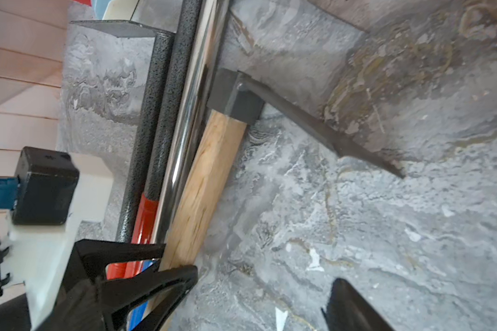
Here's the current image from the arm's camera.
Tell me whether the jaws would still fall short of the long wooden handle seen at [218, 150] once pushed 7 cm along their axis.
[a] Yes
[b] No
[a]
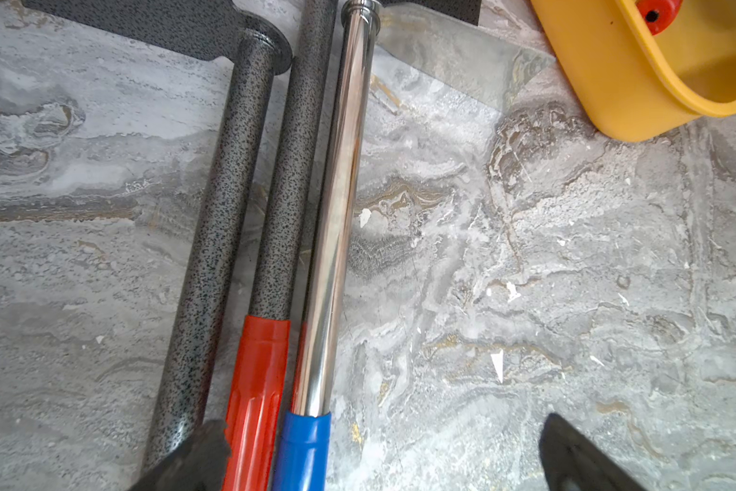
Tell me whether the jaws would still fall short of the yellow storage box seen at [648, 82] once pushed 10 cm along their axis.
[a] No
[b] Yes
[b]
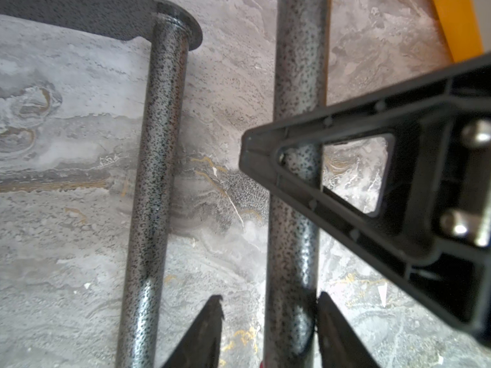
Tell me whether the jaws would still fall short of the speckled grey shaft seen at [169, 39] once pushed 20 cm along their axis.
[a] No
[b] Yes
[a]
